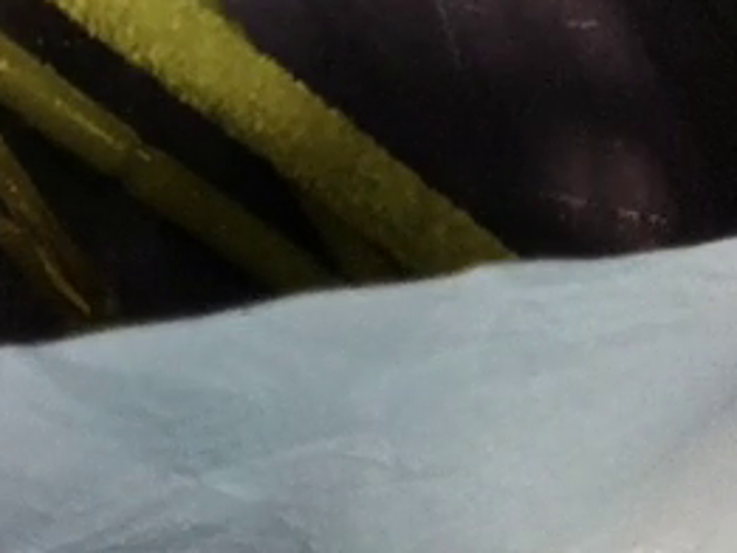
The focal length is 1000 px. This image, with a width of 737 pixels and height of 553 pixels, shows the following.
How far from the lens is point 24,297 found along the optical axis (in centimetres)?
8.9

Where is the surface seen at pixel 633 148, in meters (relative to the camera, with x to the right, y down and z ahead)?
(0.035, -0.017, 0.129)

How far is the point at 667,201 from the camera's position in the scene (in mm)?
133

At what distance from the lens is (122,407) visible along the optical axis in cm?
7.8

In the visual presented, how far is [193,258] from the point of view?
9.9 cm

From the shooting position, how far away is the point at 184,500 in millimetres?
84

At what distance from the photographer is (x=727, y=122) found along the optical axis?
0.137 metres

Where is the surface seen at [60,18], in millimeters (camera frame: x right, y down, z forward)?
(-29, -24, 89)

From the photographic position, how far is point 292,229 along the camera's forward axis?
0.104 meters

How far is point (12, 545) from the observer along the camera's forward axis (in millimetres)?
79

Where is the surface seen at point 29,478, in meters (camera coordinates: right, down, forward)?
(-0.027, 0.017, 0.077)

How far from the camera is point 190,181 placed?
9.6 centimetres
